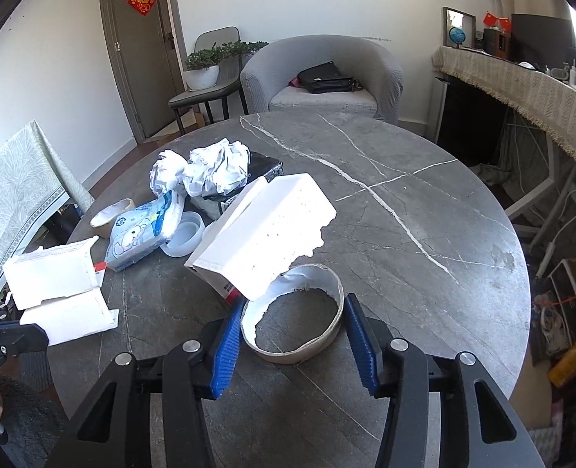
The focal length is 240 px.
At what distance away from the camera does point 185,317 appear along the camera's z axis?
0.434 ft

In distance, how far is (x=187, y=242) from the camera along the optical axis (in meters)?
0.164

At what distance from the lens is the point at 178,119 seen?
1.263m

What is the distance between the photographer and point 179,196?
17.2cm

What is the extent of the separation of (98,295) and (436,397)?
0.632 feet

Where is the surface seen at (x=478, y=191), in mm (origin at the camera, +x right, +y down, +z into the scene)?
(194, -44, 185)

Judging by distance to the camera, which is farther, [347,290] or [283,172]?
[283,172]

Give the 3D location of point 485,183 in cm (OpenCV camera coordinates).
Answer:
(112.9, -29.6, 101.3)

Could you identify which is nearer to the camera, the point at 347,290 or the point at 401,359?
the point at 401,359

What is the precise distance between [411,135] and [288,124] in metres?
0.175

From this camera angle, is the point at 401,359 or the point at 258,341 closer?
the point at 401,359

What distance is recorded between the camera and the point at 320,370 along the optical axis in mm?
105

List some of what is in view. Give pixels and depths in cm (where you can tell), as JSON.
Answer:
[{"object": "overhanging white box", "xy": [263, 234], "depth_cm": 10.7}, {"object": "torn paper ring", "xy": [295, 317]}]

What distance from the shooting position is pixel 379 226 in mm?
167

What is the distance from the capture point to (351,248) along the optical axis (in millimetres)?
157

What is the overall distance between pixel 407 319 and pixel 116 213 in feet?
0.897

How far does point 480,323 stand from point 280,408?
0.406 feet

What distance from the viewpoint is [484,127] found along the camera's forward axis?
973 mm
